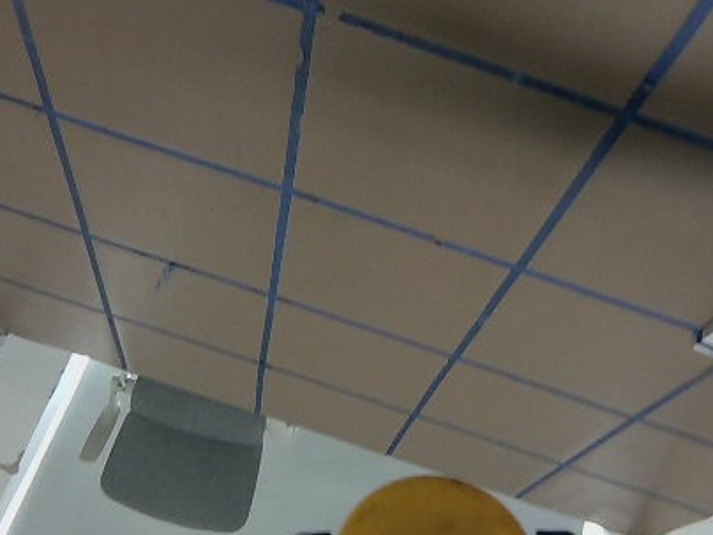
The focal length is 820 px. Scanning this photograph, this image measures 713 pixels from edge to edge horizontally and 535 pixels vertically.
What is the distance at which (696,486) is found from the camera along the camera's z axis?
116.1cm

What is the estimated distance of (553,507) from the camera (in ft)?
4.655

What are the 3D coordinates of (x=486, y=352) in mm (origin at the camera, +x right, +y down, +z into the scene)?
(156, 102, 983)

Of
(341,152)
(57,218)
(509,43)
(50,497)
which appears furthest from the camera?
(50,497)

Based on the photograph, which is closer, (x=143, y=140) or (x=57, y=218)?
(x=143, y=140)

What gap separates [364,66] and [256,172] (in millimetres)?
203

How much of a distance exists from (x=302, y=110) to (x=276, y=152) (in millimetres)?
74

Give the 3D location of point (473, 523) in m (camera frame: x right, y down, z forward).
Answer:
(0.021, 0.047, 0.148)

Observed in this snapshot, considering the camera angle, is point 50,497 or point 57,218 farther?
point 50,497

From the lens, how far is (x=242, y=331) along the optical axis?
1136mm

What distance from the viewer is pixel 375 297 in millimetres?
941

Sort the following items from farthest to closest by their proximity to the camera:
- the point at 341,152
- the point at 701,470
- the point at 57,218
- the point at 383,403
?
the point at 383,403, the point at 701,470, the point at 57,218, the point at 341,152

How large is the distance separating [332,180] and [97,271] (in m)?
0.466

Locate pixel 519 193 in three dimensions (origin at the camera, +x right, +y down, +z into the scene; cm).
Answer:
(14.0, -6.4, 70.4)

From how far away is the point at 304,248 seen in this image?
35.03 inches

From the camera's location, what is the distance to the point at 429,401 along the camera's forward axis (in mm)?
1166

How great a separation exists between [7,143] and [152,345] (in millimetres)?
474

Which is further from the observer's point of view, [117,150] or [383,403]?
[383,403]

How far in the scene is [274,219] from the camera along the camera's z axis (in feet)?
2.811

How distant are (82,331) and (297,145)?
729 mm

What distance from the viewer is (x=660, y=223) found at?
0.685 metres

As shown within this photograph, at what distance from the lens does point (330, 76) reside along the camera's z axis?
0.646 metres

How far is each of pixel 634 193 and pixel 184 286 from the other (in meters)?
0.606
